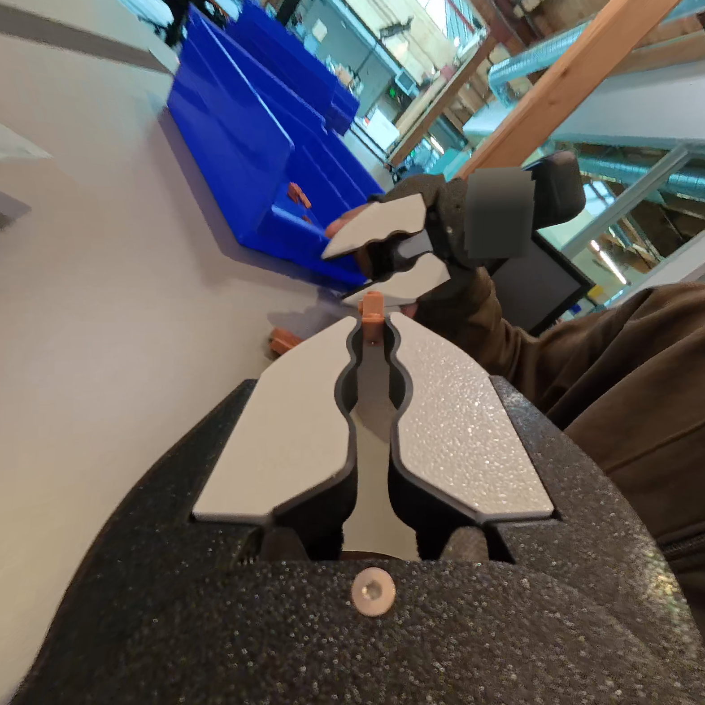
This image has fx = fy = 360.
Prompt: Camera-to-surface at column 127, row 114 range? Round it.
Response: I'd estimate 37cm.

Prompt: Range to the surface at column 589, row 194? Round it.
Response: Maybe 401cm.

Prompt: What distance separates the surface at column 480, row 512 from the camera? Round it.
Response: 6cm from the camera.

